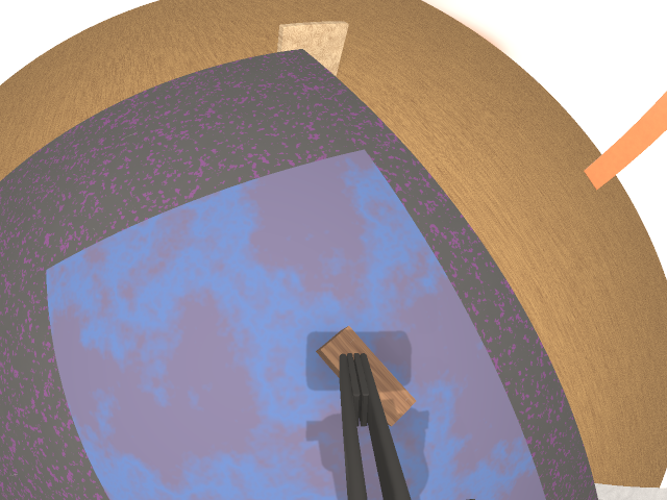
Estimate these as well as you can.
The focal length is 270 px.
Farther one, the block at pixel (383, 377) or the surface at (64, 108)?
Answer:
The surface at (64, 108) is the farther one.
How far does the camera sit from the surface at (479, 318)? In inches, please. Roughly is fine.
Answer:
That's 11 in.
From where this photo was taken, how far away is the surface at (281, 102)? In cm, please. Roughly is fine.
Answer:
Estimated at 36 cm.
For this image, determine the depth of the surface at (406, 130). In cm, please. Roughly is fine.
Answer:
131 cm.
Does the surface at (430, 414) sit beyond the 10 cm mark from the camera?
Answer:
Yep.
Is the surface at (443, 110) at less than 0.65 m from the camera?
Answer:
Nope.
